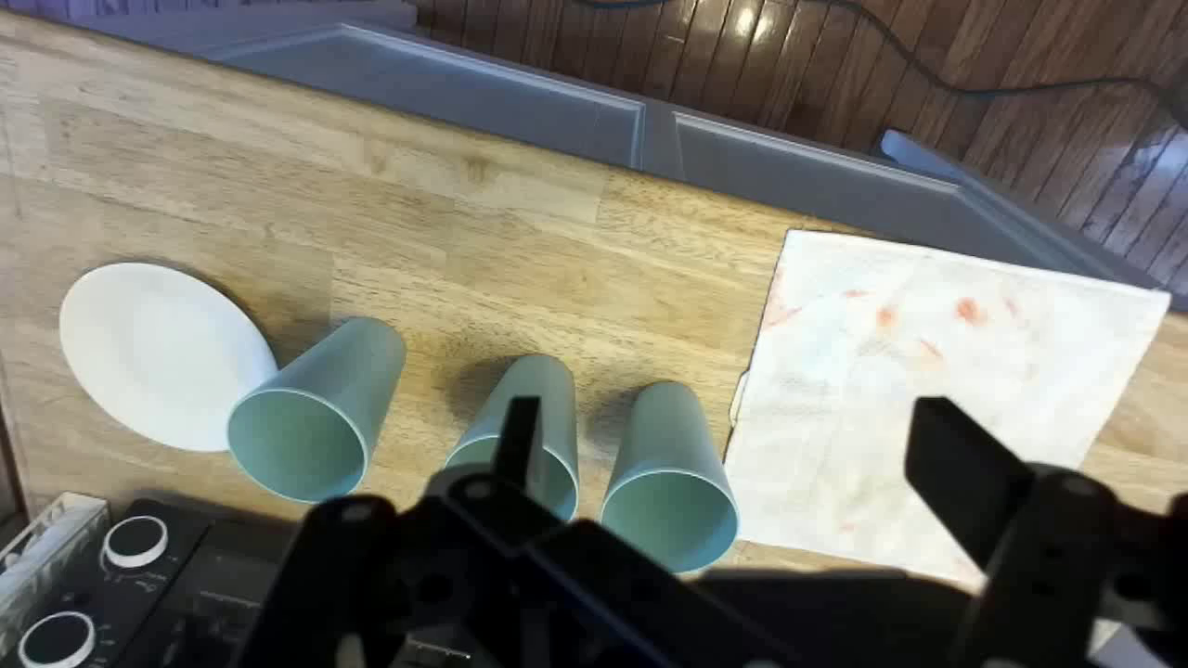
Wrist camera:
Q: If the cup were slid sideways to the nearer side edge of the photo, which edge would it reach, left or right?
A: left
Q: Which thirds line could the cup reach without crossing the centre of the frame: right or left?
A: left
